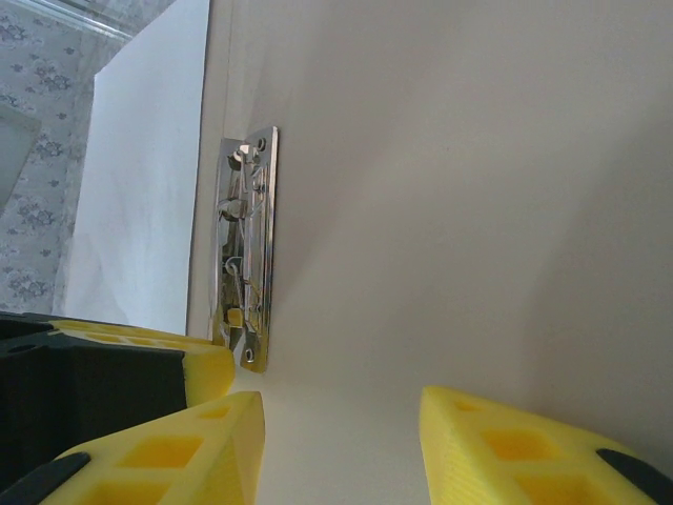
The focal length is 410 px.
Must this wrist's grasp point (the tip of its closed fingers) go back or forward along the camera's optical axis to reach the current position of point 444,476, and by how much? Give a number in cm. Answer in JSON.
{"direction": "back", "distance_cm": 1.8}

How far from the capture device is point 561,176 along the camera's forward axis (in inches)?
3.31

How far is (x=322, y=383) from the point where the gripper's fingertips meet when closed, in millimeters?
41

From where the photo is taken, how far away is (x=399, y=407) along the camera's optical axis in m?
0.11

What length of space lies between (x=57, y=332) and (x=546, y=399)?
135 millimetres

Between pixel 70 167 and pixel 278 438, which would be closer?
pixel 278 438

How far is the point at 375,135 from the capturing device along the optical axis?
0.12 meters

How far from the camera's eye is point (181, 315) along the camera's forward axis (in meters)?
0.22

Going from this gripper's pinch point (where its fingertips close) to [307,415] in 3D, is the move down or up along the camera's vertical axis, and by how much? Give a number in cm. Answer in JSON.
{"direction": "down", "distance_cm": 1.9}

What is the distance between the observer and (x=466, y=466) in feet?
0.20

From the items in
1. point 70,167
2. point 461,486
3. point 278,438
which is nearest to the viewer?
point 461,486

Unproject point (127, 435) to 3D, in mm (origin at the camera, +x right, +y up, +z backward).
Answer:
(-36, -31, -70)

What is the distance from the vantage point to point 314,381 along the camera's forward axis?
136 mm

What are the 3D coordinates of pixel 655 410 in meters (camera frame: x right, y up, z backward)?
(0.054, -0.027, -0.069)

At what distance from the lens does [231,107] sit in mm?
201

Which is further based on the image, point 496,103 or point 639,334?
point 496,103

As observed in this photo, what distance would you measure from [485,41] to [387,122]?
0.03 metres

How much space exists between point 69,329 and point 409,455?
0.11 meters

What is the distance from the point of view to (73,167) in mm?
601

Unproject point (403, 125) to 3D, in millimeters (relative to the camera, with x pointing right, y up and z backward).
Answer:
(19, 36, -117)

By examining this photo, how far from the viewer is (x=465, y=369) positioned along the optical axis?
96 millimetres

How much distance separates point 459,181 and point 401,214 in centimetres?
1.9

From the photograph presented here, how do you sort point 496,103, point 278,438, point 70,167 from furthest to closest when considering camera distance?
point 70,167
point 278,438
point 496,103

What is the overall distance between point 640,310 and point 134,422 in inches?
5.00

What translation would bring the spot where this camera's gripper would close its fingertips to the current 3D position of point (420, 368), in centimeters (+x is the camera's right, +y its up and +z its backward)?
(2.0, 0.6, -1.2)

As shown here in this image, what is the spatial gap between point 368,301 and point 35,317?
4.61 inches

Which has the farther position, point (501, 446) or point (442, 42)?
point (442, 42)
